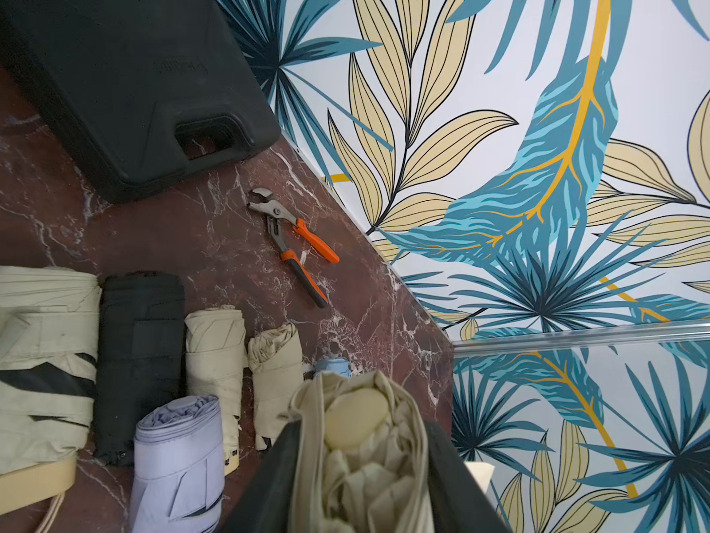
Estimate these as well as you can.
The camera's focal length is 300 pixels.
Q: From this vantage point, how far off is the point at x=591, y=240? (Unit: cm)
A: Around 59.3 cm.
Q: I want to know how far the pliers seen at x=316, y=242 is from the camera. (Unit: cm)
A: Around 52.1 cm.
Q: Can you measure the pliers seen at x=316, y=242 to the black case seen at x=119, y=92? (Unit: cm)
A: Around 30.7 cm.
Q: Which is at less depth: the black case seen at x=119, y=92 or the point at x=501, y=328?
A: The black case seen at x=119, y=92.
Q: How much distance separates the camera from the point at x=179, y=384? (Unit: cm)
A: Around 31.0 cm.
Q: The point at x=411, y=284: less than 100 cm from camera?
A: Yep.
